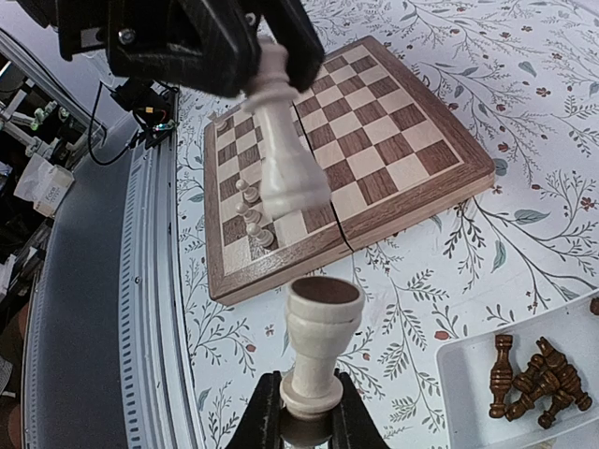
**From the camera, how far is the point at (139, 245), in cm?**
Roughly 43.4cm.

**Give me the depth of the point at (278, 381). Answer in cm.**
Roughly 8.1cm.

**Along the viewing direction, how far away is the point at (57, 421), in cm?**
Roughly 35.1cm.

**Which one is farther, camera-wise: the point at (207, 419) or the point at (174, 341)?**
The point at (174, 341).

**how far away is the point at (500, 144) from the point at (278, 381)
Answer in cm.**
Roughly 29.0cm.

**Is the point at (500, 144) at a shallower depth than the point at (323, 415)? (Y/N)**
N.

**What is the true 3D distance from the point at (139, 245) to the point at (174, 341), in cm?**
Roughly 17.9cm.

